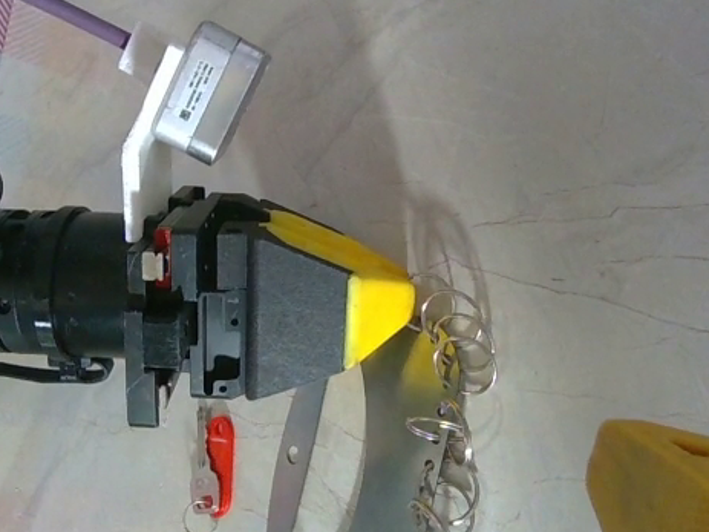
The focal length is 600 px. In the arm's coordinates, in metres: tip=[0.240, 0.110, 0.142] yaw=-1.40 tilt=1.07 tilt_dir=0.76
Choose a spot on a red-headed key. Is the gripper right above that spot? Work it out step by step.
Red-headed key: pixel (221, 428)
Going straight down, the gripper lands at: (604, 453)
Gap right in the picture: about -0.186 m
Gap up in the picture: about 0.014 m
Picture right, in the arm's axes = (cos(yaw), sin(yaw)) = (cos(-1.40), sin(-1.40)) = (0.170, -0.985)
Picture up, in the arm's axes = (-sin(yaw), cos(yaw)) = (0.985, 0.170)
Move = gap right * picture right + gap up * picture up = -0.186 * (0.170, -0.985) + 0.014 * (0.985, 0.170) = (-0.018, 0.186) m
New position = tip + move = (0.240, 0.110) + (-0.018, 0.186) = (0.222, 0.296) m
Distance to move = sqrt((-0.018)^2 + 0.186^2) = 0.187 m
Lined up (within 0.02 m)? 0.187 >= 0.02, so no
